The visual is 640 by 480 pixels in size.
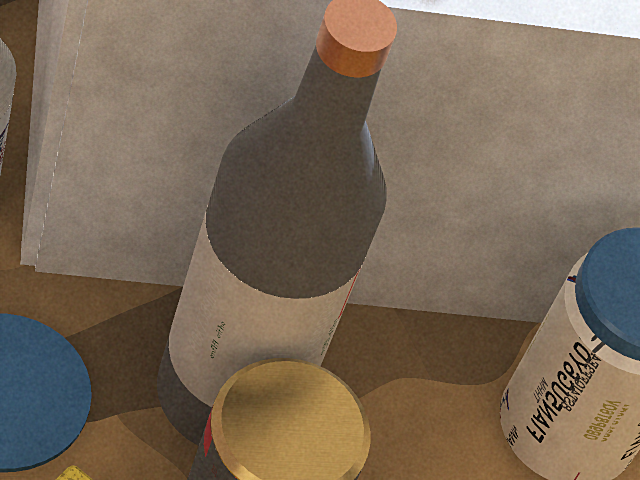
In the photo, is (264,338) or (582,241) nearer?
(264,338)

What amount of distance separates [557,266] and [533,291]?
2.6cm

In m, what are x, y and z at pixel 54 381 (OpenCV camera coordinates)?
(-0.133, 0.071, 1.136)

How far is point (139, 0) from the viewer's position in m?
0.994

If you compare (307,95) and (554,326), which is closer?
(307,95)

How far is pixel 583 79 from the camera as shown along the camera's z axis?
3.428 ft

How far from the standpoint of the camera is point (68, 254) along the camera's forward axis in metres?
1.161

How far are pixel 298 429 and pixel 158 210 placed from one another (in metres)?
0.160

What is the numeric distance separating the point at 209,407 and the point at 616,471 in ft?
0.710

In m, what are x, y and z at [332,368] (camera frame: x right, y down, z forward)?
(0.006, 0.067, 1.179)

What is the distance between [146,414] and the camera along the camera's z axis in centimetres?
114.1

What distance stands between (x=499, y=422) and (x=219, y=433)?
0.215 metres

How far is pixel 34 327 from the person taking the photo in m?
1.151

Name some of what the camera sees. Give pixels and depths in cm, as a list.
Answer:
- bottle [284,223]: 98.0 cm

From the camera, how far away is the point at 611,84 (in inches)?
41.27

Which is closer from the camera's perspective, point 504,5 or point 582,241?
point 504,5

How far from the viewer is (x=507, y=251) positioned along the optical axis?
1164 mm

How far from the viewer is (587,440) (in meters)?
1.124
